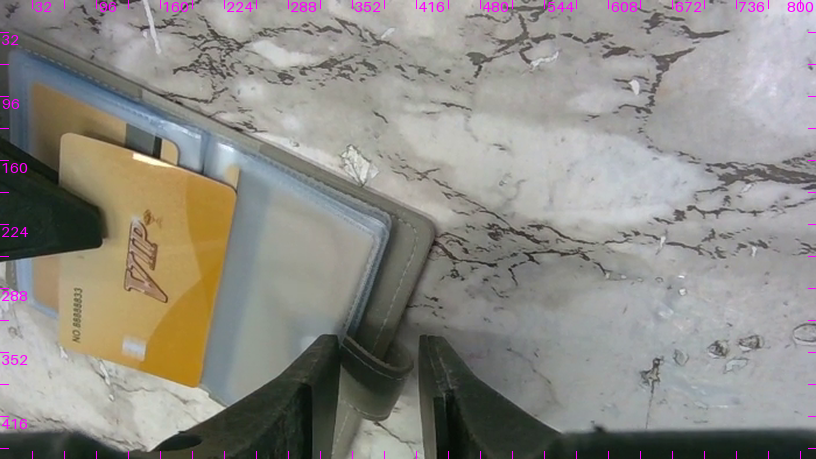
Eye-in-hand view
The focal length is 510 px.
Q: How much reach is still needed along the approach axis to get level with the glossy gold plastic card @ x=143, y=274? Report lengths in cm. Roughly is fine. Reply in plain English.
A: Along where the gripper points, the separation between its tips and the glossy gold plastic card @ x=143, y=274 is 3 centimetres.
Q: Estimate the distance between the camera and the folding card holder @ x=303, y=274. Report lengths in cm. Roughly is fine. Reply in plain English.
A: The z-distance from the camera to the folding card holder @ x=303, y=274 is 16 centimetres.
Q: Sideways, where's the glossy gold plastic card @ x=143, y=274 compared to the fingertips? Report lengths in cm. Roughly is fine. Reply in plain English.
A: The off-center distance of the glossy gold plastic card @ x=143, y=274 from the gripper centerline is 8 centimetres left.
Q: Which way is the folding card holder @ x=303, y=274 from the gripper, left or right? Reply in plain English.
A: To bring the tool in line with the folding card holder @ x=303, y=274, nudge it left.
